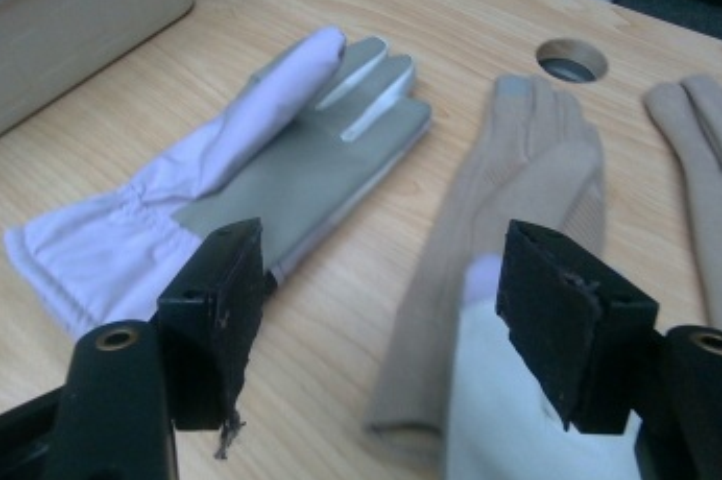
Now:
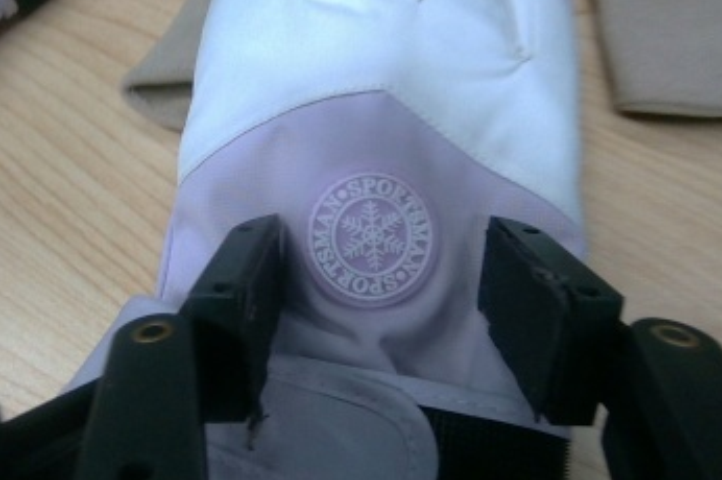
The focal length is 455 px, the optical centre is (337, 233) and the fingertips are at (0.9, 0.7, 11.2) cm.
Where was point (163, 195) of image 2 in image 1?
out of view
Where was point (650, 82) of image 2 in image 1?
out of view
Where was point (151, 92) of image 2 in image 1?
[388, 432]
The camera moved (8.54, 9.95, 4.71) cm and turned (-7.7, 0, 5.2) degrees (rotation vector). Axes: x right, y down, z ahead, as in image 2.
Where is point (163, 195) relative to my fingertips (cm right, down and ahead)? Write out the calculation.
In image 1: out of view, so can't triangulate
Depth ≈ 14.3 cm
Right of the camera = (x − centre x) × depth / focal length = (163 − 337) × 14.3 / 455 = -5.5 cm
Down from the camera = (y − centre y) × depth / focal length = (195 − 233) × 14.3 / 455 = -1.2 cm
From the fingertips = (right, down, depth) − fingertips = (-5.5, -1.2, 14.3) − (0.9, 0.7, 11.2) = (-6.4, -1.9, 3.1) cm
If I closed now, would that point be between the fingertips? no
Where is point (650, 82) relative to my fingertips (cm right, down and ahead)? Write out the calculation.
In image 1: out of view, so can't triangulate
Depth ≈ 13.8 cm
Right of the camera = (x − centre x) × depth / focal length = (650 − 337) × 13.8 / 455 = 9.5 cm
Down from the camera = (y − centre y) × depth / focal length = (82 − 233) × 13.8 / 455 = -4.6 cm
From the fingertips = (right, down, depth) − fingertips = (9.5, -4.6, 13.8) − (0.9, 0.7, 11.2) = (8.6, -5.3, 2.6) cm
If I closed now, would that point be between the fingertips? no
